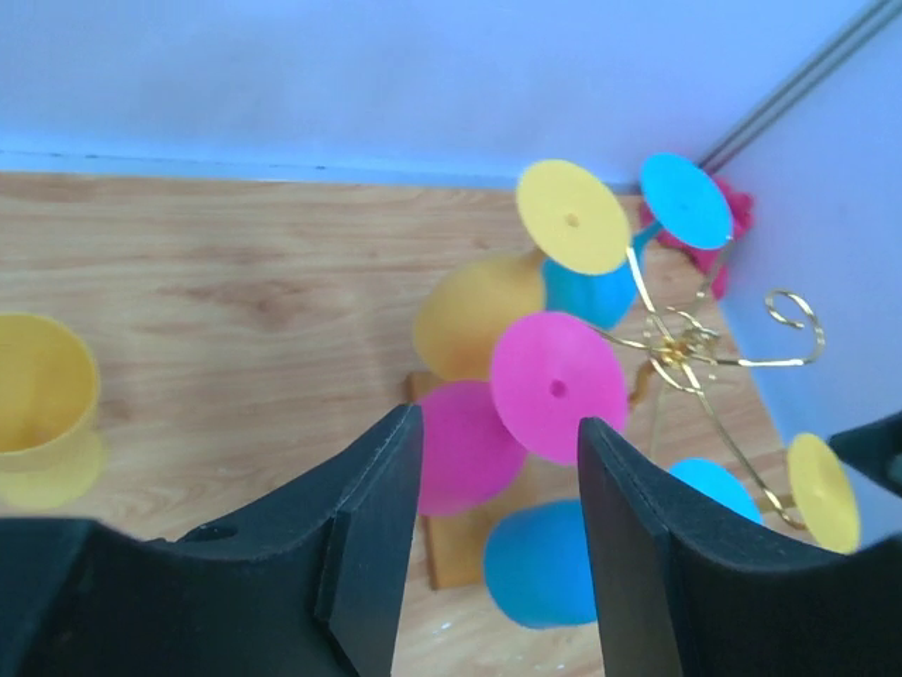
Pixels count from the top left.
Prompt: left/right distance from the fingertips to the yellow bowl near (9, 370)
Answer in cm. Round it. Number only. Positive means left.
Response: 30

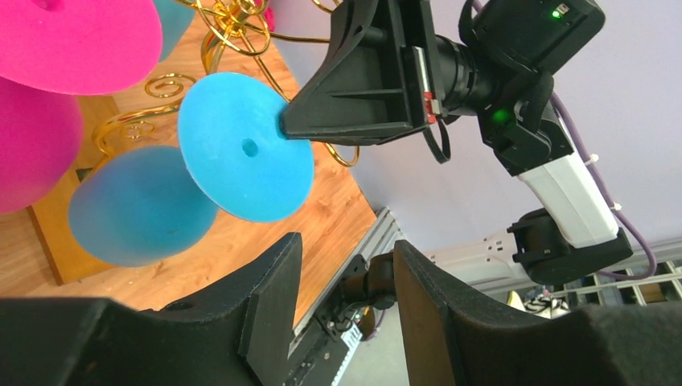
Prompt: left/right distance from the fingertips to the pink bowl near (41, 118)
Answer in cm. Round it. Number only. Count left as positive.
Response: 14

